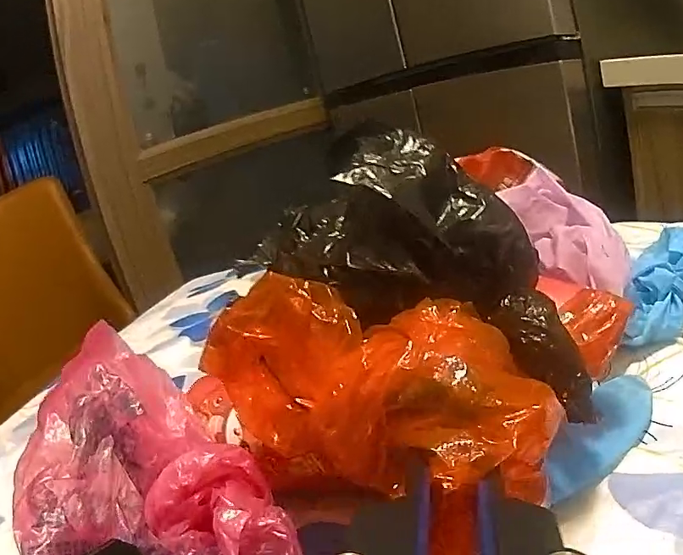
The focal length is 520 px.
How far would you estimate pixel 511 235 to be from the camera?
161 millimetres

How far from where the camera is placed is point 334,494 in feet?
0.473

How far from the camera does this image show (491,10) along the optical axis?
2.601ft

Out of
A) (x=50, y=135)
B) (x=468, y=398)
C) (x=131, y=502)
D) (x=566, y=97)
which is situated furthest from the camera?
(x=50, y=135)

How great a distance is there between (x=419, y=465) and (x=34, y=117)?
17.367ft

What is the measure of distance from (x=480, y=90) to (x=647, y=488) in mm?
855

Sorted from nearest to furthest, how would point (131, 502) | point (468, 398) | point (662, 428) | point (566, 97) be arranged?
1. point (468, 398)
2. point (131, 502)
3. point (662, 428)
4. point (566, 97)

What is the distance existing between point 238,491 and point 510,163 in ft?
0.780

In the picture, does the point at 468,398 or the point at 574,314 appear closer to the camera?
the point at 468,398

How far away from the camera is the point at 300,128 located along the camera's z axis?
52.90 inches

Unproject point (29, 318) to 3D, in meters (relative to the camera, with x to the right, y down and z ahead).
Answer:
(-0.820, 0.076, 1.185)

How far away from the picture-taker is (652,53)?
34.75 inches

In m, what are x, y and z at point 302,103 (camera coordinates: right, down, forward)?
(-0.117, -0.458, 1.340)

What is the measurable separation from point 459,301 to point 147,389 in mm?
106

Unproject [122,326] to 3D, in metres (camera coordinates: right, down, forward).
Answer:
(-0.523, 0.101, 1.163)

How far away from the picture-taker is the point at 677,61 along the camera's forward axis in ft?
2.173

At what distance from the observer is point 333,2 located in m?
1.128

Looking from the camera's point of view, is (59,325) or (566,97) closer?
(566,97)

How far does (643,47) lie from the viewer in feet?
2.819

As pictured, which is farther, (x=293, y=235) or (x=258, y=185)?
(x=258, y=185)

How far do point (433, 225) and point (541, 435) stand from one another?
0.070 meters

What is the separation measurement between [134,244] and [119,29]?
20.38 inches

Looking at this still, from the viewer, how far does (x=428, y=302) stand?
0.149m
